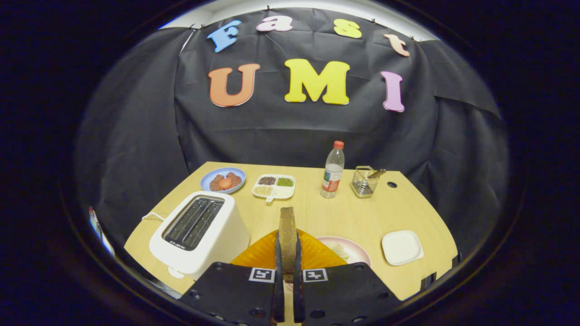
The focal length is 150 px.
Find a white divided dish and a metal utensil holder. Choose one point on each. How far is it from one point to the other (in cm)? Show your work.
White divided dish: pixel (282, 191), depth: about 54.2 cm
Metal utensil holder: pixel (363, 184), depth: about 51.4 cm
Difference in the image plane: about 31.0 cm
Depth difference = 54.2 - 51.4 = 2.8 cm
Total distance = sqrt(difference in the image plane^2 + depth difference^2) = sqrt(31.0^2 + 2.8^2) = 31.1 cm
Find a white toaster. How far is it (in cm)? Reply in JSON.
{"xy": [200, 237], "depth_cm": 16.8}
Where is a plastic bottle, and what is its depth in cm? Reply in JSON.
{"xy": [335, 161], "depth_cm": 45.9}
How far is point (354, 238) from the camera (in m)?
0.346
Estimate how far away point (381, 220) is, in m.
0.408
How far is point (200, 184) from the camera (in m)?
0.505
